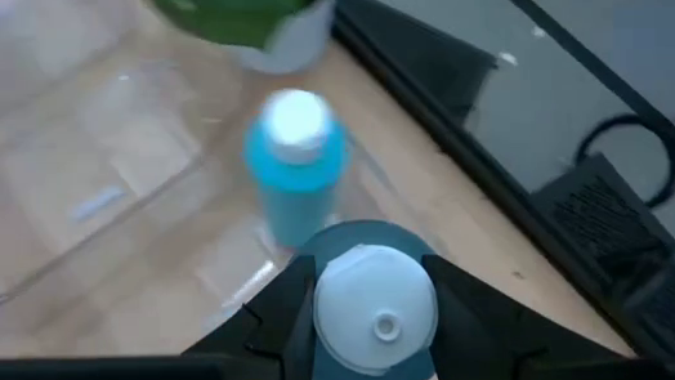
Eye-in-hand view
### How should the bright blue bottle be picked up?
Grip its sides gently and keep it upright.

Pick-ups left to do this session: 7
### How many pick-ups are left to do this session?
7 pick-ups

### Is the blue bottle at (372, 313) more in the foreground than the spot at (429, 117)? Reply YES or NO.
YES

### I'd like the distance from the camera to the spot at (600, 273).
33 cm

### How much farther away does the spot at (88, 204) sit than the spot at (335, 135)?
13 cm

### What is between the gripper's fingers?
A blue-grey container with a round white top is between the fingers.

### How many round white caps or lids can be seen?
There are two round white caps or lids.

